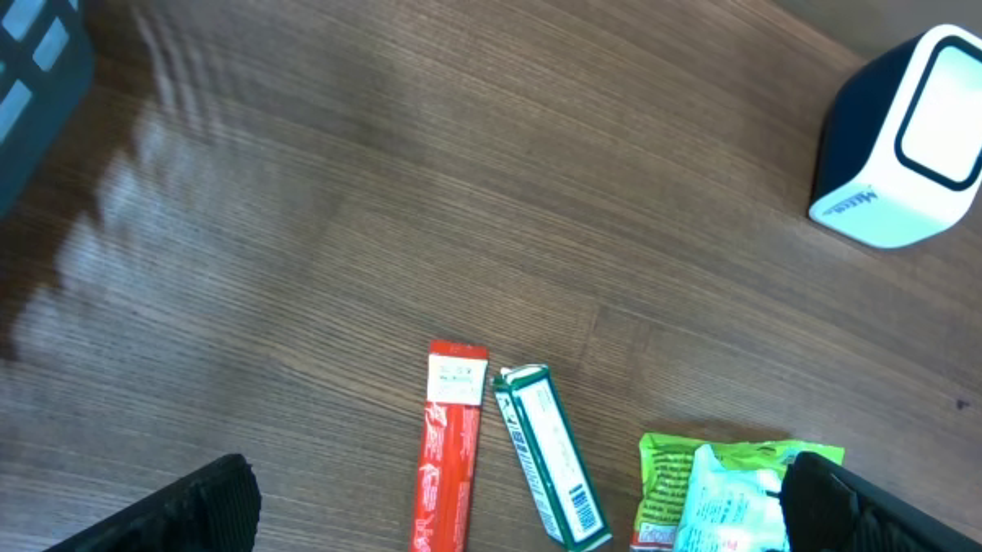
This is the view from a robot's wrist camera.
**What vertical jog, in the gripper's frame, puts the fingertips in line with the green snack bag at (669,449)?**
down: 14.4 centimetres

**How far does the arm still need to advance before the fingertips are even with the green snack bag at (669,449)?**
16.7 centimetres

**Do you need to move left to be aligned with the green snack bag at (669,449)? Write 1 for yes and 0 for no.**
0

